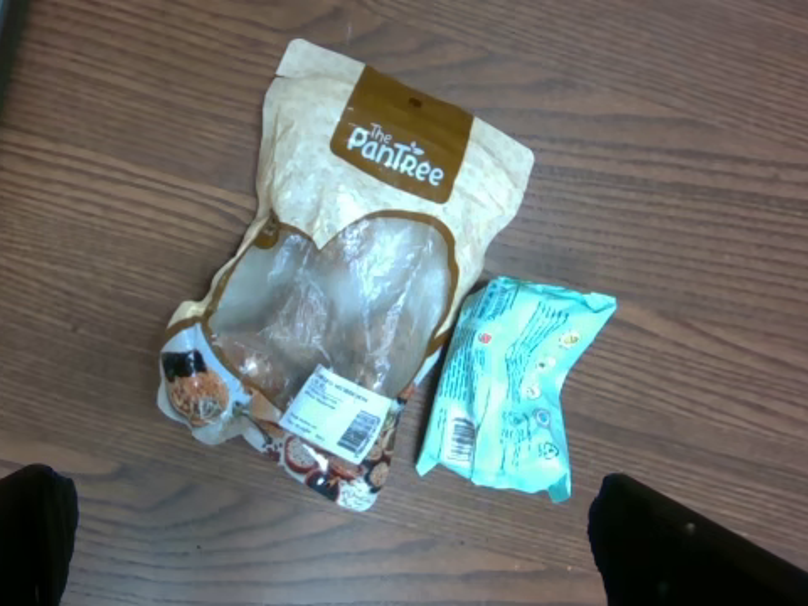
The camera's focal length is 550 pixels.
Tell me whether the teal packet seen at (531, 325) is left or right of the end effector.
Right
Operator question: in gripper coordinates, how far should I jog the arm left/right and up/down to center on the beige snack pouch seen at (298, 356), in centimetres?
1.4 cm left; 7.1 cm down
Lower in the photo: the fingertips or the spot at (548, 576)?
The spot at (548, 576)
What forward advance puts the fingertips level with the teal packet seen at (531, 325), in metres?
0.181 m
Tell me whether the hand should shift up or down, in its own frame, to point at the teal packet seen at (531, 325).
Down
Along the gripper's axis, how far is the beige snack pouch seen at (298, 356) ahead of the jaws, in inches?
6.4 in
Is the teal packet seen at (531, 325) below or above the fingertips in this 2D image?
Above
